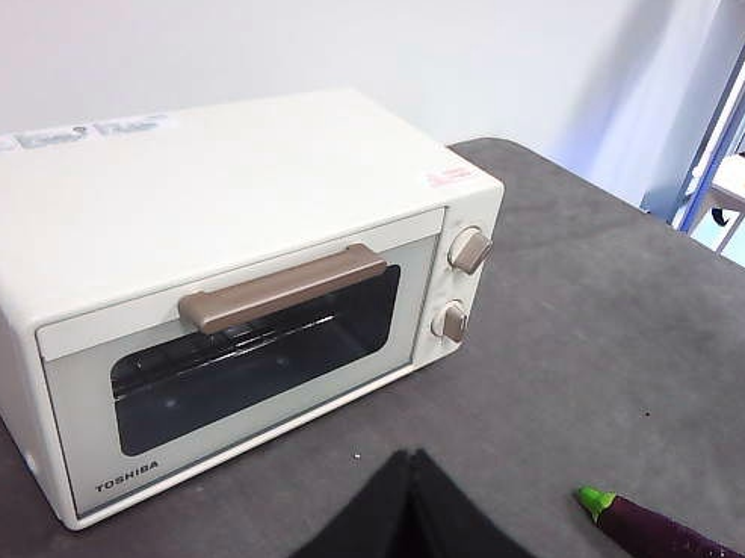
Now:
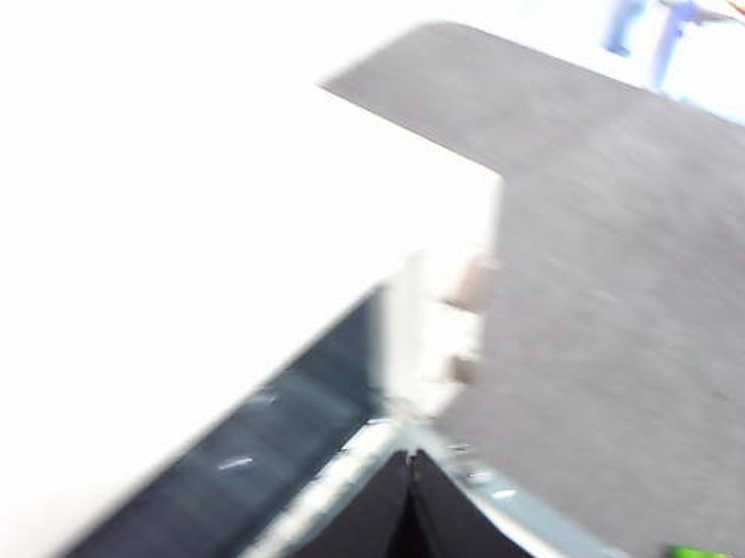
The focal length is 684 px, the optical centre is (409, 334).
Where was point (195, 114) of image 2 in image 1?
[321, 114]
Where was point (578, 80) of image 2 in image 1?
[599, 199]
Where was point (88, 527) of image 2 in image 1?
[221, 268]
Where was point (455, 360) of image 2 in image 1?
[448, 316]
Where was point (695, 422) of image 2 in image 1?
[623, 425]
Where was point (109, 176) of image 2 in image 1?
[261, 131]
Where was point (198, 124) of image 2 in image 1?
[321, 120]
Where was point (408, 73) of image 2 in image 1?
hidden
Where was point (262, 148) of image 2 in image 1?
[358, 139]
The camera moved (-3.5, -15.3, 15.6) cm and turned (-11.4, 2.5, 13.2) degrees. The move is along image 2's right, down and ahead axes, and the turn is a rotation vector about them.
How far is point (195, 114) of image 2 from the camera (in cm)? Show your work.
In image 1: (321, 114)
Lens distortion: small
With the camera's turn undone = (321, 114) rotated by (11.4, -2.5, -13.2) degrees = (212, -17)
Shift in y = -17 − 114 = -131 px
Pixels from centre = -17 − 334 = -351 px
Depth = (focal length × move down − pixels from centre × move ahead) ÷ shift = (684 × (-15.3) − (-351) × 15.6) ÷ (-131) = (-10465.2 − (-5475.6)) ÷ (-131) = -4989.6 ÷ (-131) = 38.1 cm
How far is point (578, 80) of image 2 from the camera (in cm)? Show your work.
In image 1: (599, 199)
Lens distortion: small
With the camera's turn undone = (599, 199) rotated by (11.4, -2.5, -13.2) degrees = (525, 13)
Shift in y = 13 − 80 = -67 px
Pixels from centre = 13 − 334 = -321 px
Depth = (focal length × move down − pixels from centre × move ahead) ÷ shift = (684 × (-15.3) − (-321) × 15.6) ÷ (-67) = (-10465.2 − (-5007.6)) ÷ (-67) = -5457.6 ÷ (-67) = 81.5 cm
